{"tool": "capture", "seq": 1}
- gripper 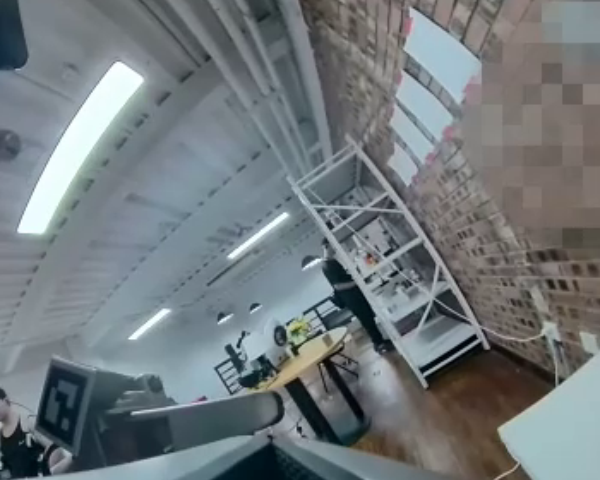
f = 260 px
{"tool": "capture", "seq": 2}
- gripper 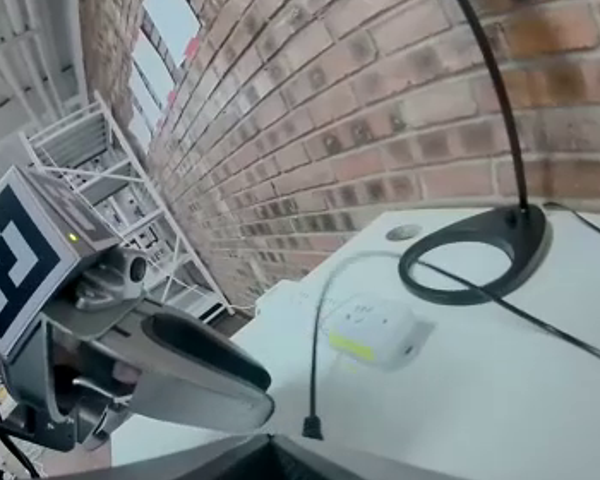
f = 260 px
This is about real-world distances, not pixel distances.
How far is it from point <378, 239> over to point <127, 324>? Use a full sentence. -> The actual distance between point <378, 239> and point <127, 324> is close to 0.38 m.
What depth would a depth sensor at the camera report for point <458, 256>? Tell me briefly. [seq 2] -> Point <458, 256> sits 0.29 m from the camera.
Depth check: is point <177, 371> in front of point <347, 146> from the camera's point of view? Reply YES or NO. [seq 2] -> YES
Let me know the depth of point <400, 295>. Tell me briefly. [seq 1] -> The distance between the lens and point <400, 295> is 1.91 m.
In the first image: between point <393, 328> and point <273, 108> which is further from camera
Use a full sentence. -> Between point <393, 328> and point <273, 108>, the more distant from the lens is point <273, 108>.
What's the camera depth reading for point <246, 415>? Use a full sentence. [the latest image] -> Relative to the camera, point <246, 415> sits at a depth of 0.12 m.
